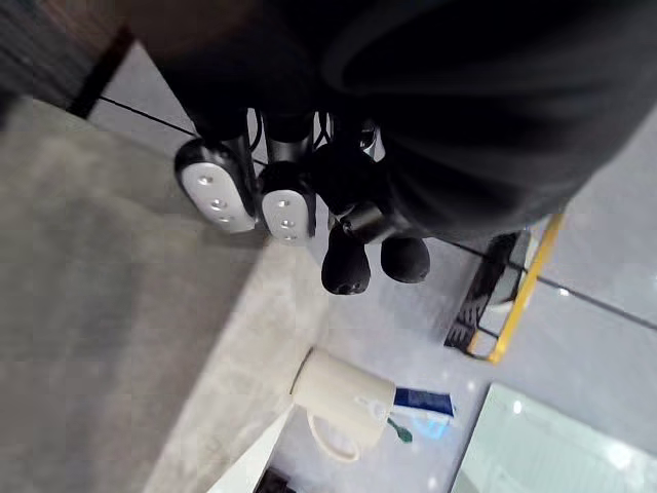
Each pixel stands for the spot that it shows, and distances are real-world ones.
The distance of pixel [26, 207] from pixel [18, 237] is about 1.1 centimeters.
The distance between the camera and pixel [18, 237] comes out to 11.1 centimeters.
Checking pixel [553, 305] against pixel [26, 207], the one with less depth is pixel [26, 207].
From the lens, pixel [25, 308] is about 10.7 centimeters away.
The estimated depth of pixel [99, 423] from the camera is 9.9 centimeters.
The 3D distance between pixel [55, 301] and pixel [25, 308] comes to 1.1 centimeters.
